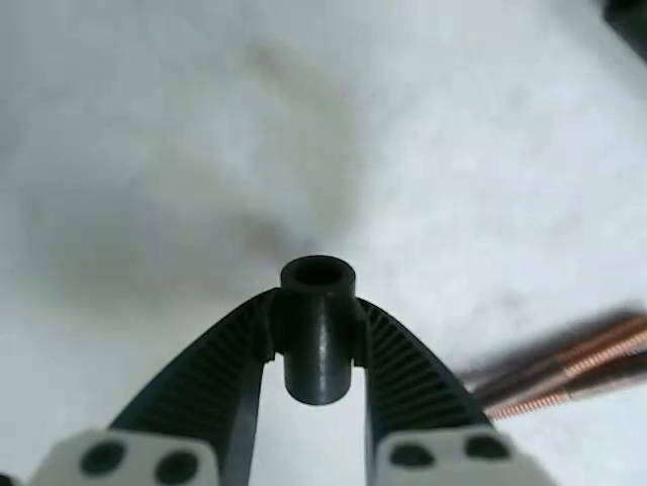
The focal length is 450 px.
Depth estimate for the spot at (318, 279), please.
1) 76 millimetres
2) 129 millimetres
2
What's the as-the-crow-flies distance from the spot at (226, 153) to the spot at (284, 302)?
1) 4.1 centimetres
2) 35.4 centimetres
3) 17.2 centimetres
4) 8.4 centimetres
1
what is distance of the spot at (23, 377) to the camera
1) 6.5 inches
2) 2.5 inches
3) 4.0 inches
1
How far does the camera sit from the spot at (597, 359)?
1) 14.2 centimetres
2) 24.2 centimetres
1
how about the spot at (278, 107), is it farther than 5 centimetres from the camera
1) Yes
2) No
1
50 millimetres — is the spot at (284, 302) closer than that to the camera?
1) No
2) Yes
1
